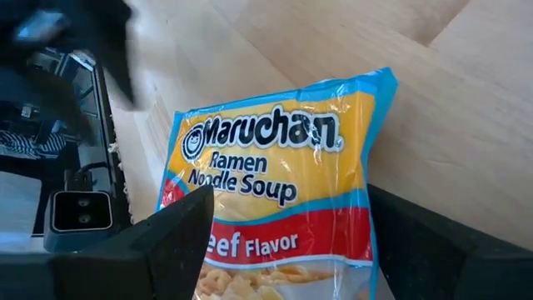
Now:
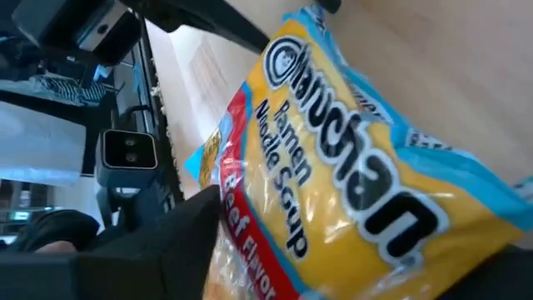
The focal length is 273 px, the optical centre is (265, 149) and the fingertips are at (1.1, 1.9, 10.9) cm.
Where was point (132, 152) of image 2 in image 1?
[85, 212]
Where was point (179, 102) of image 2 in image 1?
[136, 158]
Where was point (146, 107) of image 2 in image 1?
[103, 164]
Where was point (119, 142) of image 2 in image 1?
[71, 203]
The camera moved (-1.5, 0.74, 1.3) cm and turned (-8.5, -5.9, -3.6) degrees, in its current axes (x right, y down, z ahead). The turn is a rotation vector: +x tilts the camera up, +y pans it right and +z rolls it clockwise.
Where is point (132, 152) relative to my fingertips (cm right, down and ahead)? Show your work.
In image 1: (85, 212)
Lens distortion: small
Corrected for the turn = (85, 212) rotated by (8.5, 5.9, 3.6) degrees = (124, 158)
Shift in x = 124 − 132 = -8 px, too small to triangulate
Depth ≈ 23.7 cm
Right of the camera ≈ -11.7 cm
Down from the camera ≈ 0.2 cm
From the fingertips = (right, down, depth) − fingertips = (-11.7, 0.2, 23.7) − (1.1, 1.9, 10.9) = (-12.8, -1.7, 12.8) cm
Between the fingers? no
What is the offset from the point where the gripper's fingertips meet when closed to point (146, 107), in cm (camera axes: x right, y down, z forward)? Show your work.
In image 1: (103, 164)
Lens distortion: small
Corrected for the turn = (103, 164) rotated by (8.5, 5.9, 3.6) degrees = (139, 115)
Shift in y = 115 − 107 = 8 px, too small to triangulate
Depth ≈ 31.4 cm
Right of the camera ≈ -13.9 cm
Down from the camera ≈ -4.8 cm
From the fingertips = (right, down, depth) − fingertips = (-13.9, -4.8, 31.4) − (1.1, 1.9, 10.9) = (-15.0, -6.7, 20.5) cm
Between the fingers? no
